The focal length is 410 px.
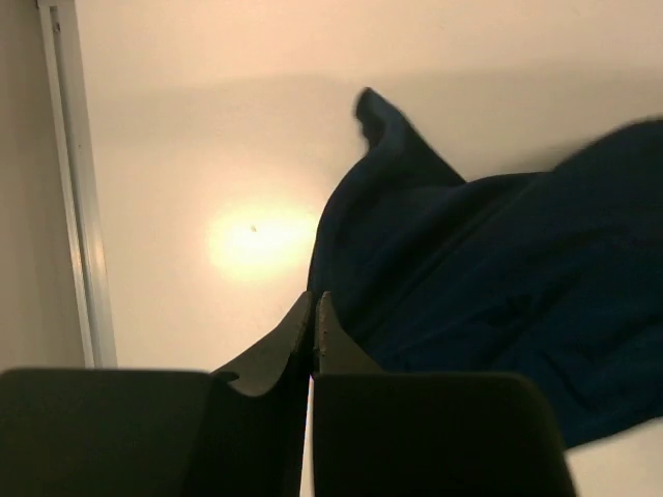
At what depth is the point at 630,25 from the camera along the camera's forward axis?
37.7cm

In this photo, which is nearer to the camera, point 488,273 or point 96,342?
point 488,273

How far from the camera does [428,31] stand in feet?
1.259

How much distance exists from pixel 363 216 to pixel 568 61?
0.244 m

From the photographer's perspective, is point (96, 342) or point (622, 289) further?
point (96, 342)

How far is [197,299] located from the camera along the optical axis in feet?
1.348

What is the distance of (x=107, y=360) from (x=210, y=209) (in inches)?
7.80

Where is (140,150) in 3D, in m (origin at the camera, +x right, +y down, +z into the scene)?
(-0.190, -0.101, 0.403)

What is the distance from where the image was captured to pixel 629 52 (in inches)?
14.89

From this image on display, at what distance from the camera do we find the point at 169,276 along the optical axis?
0.410m

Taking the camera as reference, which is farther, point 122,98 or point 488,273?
point 122,98

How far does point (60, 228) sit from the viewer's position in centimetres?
44.3

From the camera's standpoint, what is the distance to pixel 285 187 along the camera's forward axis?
399 mm

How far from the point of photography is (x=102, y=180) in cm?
40.7

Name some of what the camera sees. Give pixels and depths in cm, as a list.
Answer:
- cloth [497,280]: 35.9 cm
- wall strip [78,186]: 41.7 cm

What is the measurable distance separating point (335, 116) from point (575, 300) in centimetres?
28.1

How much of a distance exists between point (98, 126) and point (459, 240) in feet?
1.207

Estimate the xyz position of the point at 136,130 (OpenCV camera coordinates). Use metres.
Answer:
(-0.194, -0.121, 0.402)
